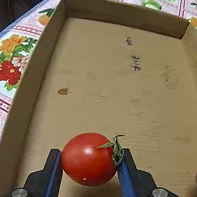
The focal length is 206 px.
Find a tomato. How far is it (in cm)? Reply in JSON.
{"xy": [88, 159], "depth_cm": 10.1}
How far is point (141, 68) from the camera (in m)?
0.25
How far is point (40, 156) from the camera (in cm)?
16.9
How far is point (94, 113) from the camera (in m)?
0.20
